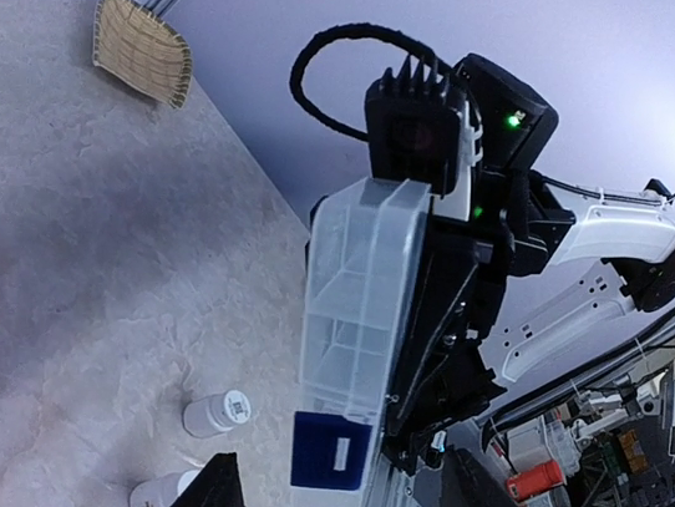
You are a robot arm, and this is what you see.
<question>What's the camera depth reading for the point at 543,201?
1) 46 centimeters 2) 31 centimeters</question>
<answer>2</answer>
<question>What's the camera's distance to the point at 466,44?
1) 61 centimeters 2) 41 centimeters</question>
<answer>1</answer>
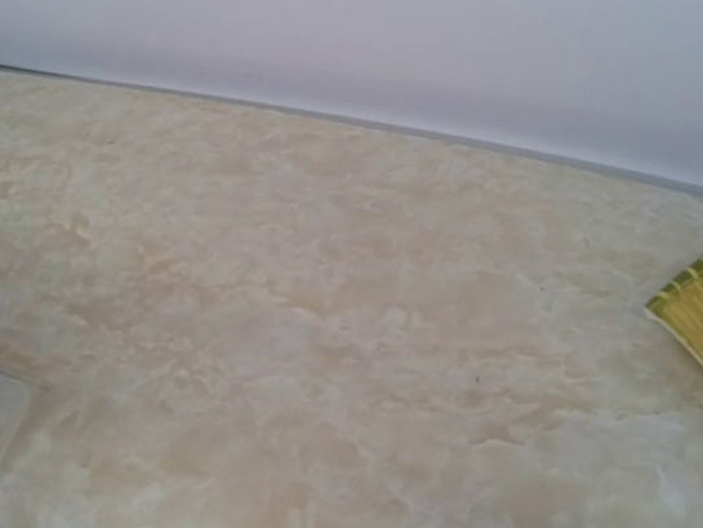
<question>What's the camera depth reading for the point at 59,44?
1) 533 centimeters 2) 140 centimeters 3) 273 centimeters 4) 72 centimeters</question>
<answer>4</answer>
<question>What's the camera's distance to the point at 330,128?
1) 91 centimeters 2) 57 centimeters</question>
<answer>2</answer>
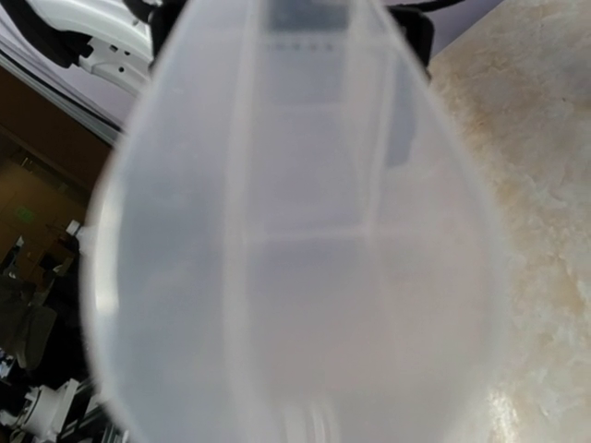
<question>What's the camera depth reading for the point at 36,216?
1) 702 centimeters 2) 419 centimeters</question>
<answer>2</answer>
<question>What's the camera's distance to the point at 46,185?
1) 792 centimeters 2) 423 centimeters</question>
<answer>2</answer>
